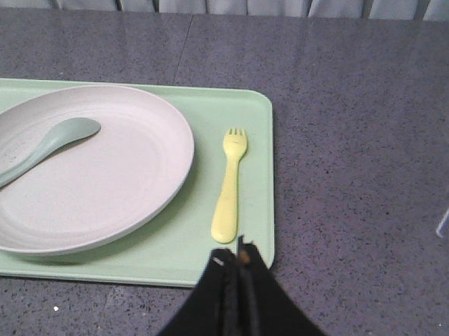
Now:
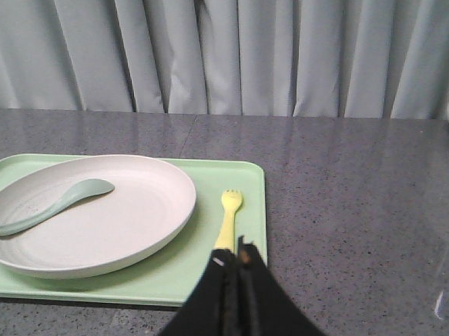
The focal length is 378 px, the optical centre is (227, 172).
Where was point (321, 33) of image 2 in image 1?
out of view
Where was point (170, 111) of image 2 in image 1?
[161, 10]
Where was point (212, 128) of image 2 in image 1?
[212, 37]
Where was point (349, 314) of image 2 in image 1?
[361, 292]
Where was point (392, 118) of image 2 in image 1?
[425, 20]
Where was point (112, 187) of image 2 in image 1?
[98, 127]
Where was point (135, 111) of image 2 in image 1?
[120, 9]
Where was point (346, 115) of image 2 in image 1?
[372, 16]
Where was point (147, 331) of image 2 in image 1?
[145, 313]
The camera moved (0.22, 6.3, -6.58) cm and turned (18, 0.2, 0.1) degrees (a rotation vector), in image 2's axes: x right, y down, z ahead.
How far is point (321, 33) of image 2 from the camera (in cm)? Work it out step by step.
In image 1: out of view, so can't triangulate
Depth ~ 66.8 cm
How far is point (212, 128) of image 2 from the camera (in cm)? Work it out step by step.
In image 1: (212, 37)
Lens distortion: small
With the camera's turn undone = (212, 37) rotated by (-18, -0.2, -0.1) degrees = (211, 161)
Disparity in y = 161 - 128 = 33 px
Pixels from centre = 161 - 172 = -11 px
Depth = (focal length * move down - pixels from centre * move ahead) / disparity = (378 * 6.3 - (-11) * (-6.58)) / 33 = (2381.4 - 72.38) / 33 = 2309.02 / 33 = 70.0 cm
